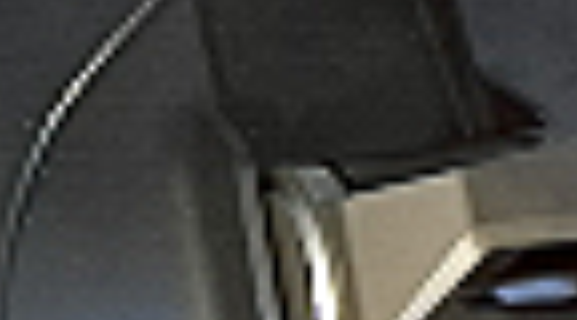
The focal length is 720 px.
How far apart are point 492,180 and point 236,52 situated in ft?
0.917

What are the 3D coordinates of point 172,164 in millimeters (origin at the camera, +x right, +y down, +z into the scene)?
(-69, 3, 425)

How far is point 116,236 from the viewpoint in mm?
402

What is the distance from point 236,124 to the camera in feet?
1.551

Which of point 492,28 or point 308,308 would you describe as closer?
point 308,308

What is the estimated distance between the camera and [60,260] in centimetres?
38.8

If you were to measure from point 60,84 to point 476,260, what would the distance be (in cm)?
26.5

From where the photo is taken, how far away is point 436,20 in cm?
54.6

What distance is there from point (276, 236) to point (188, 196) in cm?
7.1

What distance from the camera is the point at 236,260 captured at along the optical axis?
40.4 centimetres

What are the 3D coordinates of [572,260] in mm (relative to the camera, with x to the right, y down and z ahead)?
(120, 43, 304)

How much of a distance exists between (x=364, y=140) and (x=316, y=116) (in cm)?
3.7

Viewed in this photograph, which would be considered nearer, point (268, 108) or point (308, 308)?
point (308, 308)

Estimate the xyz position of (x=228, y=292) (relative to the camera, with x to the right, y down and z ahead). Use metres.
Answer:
(-0.034, 0.075, 0.403)

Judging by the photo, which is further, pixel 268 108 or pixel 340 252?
pixel 268 108

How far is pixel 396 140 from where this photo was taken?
504 millimetres

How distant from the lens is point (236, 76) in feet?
1.599

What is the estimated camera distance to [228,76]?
48.6cm

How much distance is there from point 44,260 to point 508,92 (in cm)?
33.5

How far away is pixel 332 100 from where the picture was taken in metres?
0.502

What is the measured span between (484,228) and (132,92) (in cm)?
24.9
